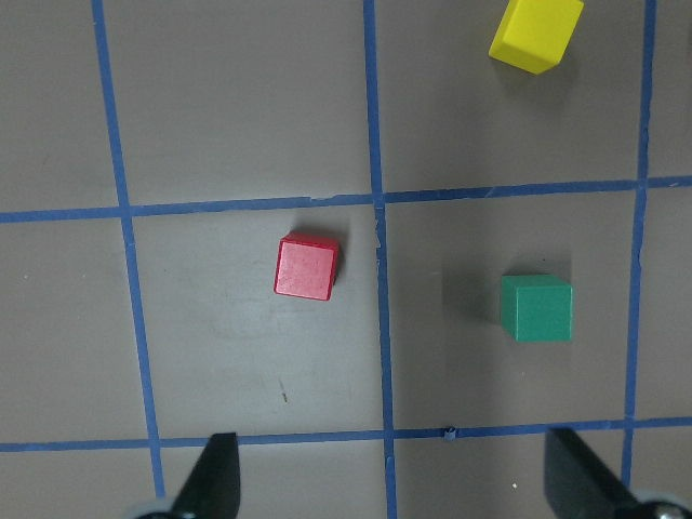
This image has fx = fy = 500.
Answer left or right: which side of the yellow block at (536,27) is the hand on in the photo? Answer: left
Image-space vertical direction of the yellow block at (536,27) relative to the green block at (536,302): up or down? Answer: up
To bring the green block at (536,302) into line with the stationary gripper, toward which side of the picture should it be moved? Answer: left
